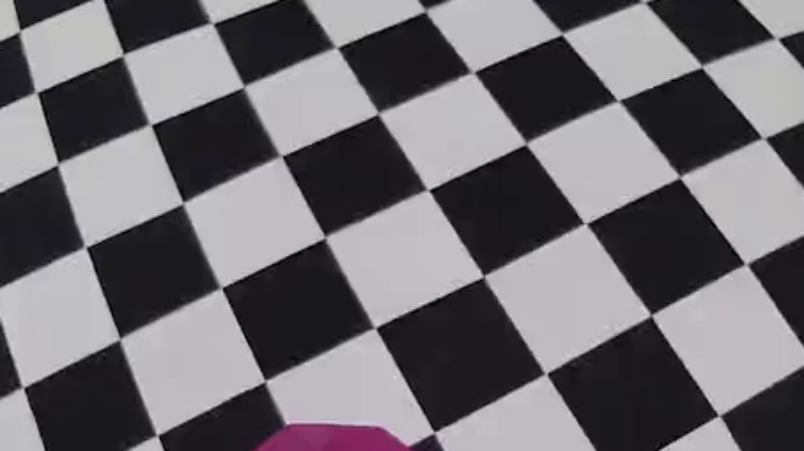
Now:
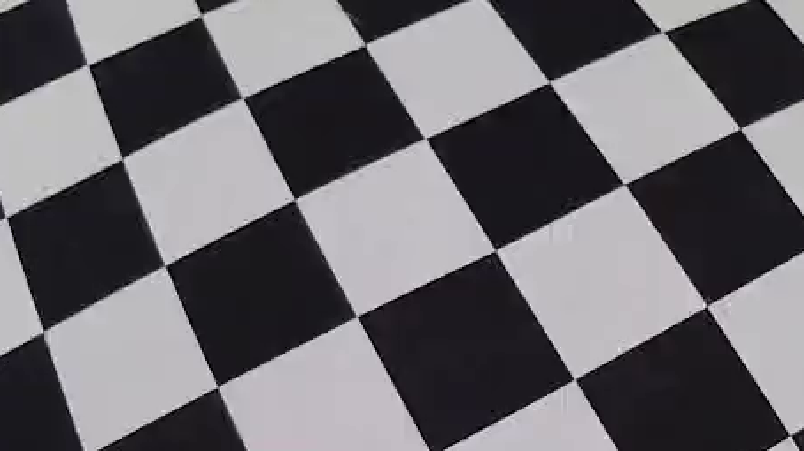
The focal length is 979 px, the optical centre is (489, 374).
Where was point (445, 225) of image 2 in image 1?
[442, 257]
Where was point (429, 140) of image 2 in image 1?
[431, 191]
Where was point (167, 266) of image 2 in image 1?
[223, 288]
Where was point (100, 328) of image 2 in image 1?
[168, 335]
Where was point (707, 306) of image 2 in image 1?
[651, 316]
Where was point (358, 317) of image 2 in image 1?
[376, 328]
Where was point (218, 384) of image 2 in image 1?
[266, 379]
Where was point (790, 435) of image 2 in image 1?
[719, 415]
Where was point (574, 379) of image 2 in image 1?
[545, 373]
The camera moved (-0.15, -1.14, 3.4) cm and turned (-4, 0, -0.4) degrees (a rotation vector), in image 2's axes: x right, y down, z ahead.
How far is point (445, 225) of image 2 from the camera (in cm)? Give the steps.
In image 1: (442, 257)
Lens distortion: small
Corrected for the turn = (442, 257) rotated by (4, 0, 0.4) degrees = (443, 187)
Parallax in y = 187 - 225 = -38 px
Pixels from centre = 187 - 374 = -187 px
Depth = (focal length · move down - pixels from centre · move ahead) / parallax = (979 · (-1.14) - (-187) · 3.4) / (-38) = (-1116.06 - (-635.8)) / (-38) = -480.26 / (-38) = 12.6 cm
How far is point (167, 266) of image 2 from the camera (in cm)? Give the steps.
In image 1: (223, 288)
Lens distortion: too large to triangulate
Estimated depth ≈ 12.5 cm
